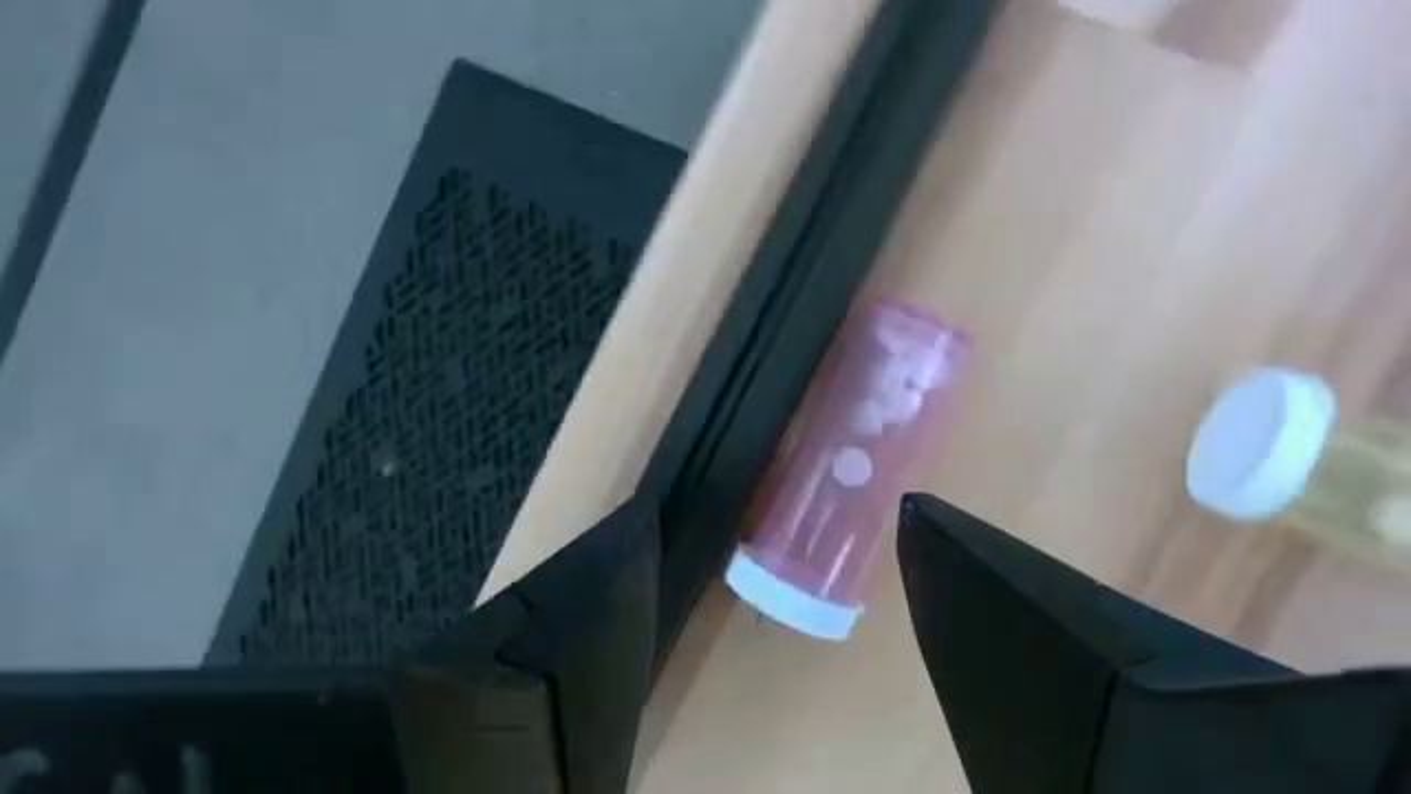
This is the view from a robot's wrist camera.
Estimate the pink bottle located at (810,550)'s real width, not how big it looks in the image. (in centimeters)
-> 2.7 cm
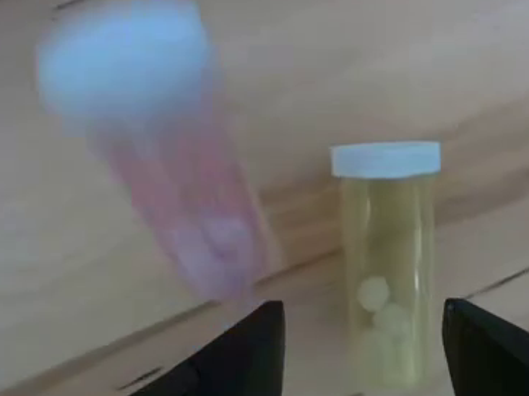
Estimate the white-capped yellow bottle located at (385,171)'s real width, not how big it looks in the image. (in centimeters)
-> 2.6 cm
